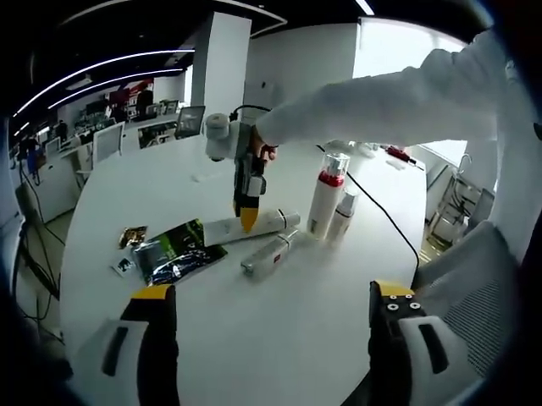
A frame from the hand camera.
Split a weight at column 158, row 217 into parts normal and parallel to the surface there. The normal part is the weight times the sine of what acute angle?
90 degrees
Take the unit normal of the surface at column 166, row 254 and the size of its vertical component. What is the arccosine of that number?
1 degree
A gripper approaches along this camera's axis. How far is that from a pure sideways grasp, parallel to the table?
33 degrees
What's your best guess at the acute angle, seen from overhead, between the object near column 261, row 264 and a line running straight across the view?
47 degrees
